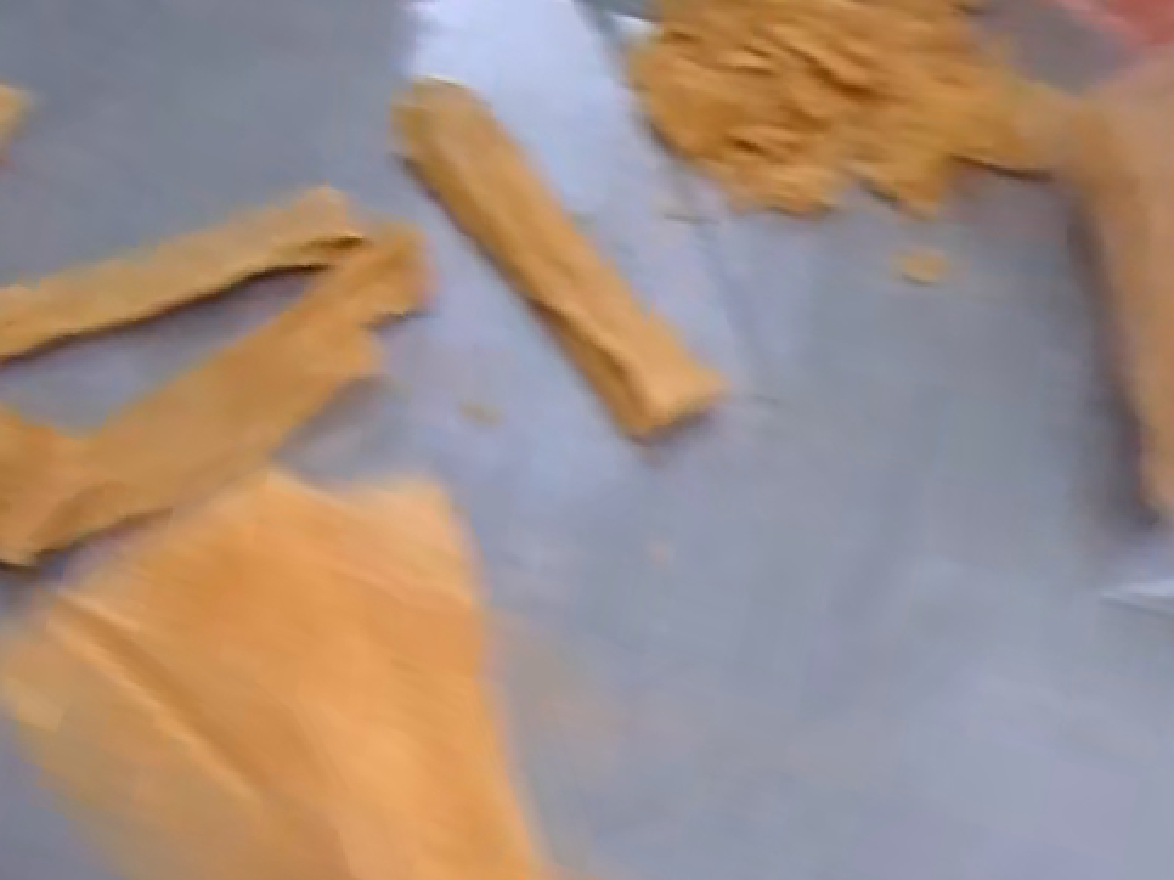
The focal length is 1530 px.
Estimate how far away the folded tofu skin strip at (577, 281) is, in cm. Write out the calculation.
Edge pixels: (403, 90), (686, 421)
Actual size ≈ 30.1 cm
Size in the image = √((686 - 403)² + (421 - 90)²) = 435 px
Depth = focal length · actual size / size in the image = 1530 · 30.1 / 435 = 105.9 cm
